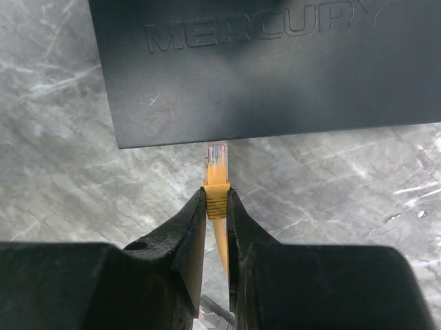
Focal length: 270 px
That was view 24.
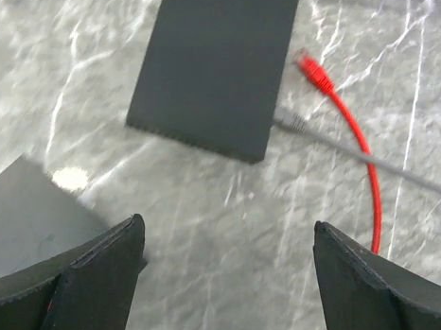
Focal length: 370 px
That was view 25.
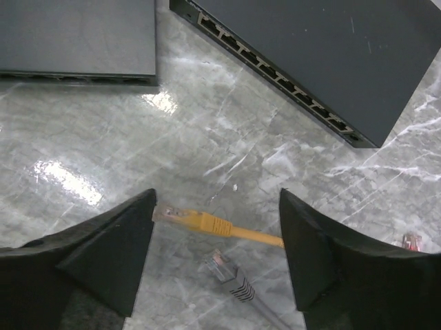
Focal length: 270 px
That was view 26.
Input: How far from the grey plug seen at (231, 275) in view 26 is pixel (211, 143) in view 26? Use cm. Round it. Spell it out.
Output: Nine centimetres.
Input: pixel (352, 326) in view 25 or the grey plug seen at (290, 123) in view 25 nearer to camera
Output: Pixel (352, 326) in view 25.
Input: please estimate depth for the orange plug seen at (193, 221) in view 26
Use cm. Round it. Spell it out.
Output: Sixteen centimetres.
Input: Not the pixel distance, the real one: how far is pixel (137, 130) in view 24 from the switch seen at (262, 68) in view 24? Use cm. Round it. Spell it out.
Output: Seven centimetres.
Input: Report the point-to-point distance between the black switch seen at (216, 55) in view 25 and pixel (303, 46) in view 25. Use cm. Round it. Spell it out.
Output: Nine centimetres.
